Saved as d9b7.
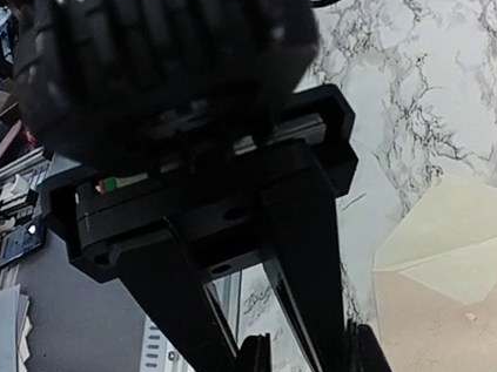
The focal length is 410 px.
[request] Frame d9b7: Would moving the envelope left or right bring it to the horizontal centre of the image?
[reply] left
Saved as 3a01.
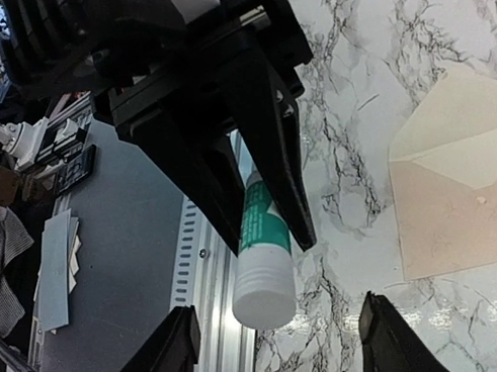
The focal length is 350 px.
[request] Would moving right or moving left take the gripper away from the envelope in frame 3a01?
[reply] left
